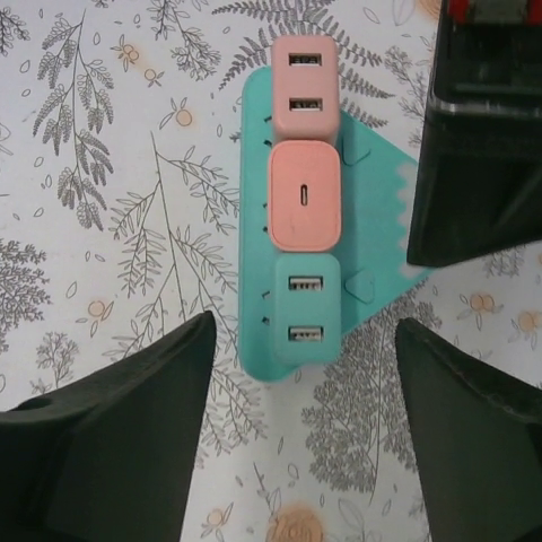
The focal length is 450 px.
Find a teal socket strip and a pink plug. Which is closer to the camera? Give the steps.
Teal socket strip: at (253, 226), depth: about 21.0 cm
Pink plug: at (305, 73), depth: about 16.6 cm
Comparison: 16.6 < 21.0
Closer: pink plug
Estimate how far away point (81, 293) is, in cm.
21.3
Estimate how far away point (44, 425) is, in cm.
5.5
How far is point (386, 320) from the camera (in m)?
0.25
